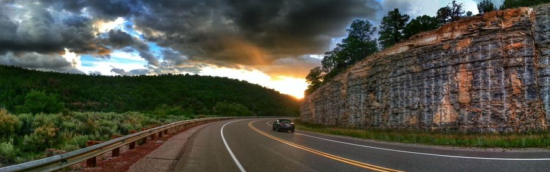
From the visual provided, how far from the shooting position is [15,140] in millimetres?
11901

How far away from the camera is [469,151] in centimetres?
1264

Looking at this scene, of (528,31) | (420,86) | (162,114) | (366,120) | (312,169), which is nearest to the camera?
(312,169)

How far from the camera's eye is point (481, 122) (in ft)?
70.2

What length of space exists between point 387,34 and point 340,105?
1989 centimetres

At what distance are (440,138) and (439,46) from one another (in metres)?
10.8

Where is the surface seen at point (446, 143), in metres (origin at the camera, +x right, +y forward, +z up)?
(9.06, 16.16, -3.05)

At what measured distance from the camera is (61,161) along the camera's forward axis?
5950mm

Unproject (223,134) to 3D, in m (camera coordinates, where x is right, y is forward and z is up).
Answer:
(-3.57, 21.21, -3.36)

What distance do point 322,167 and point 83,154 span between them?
5.94 metres

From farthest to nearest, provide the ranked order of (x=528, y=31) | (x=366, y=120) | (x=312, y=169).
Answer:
1. (x=366, y=120)
2. (x=528, y=31)
3. (x=312, y=169)

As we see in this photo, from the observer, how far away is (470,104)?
22.2 meters

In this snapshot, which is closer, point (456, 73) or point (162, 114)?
point (456, 73)

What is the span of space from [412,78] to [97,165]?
25740 mm

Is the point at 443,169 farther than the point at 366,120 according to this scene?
No

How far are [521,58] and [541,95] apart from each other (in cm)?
279

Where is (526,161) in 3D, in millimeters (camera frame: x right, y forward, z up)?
(7544, 9148, -2268)

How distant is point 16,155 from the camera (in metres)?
9.61

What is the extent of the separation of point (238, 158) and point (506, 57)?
69.2ft

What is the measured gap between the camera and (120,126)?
1709cm

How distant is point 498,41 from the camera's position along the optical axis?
22.0 m

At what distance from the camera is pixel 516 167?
8.19 metres

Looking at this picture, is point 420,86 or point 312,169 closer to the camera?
point 312,169
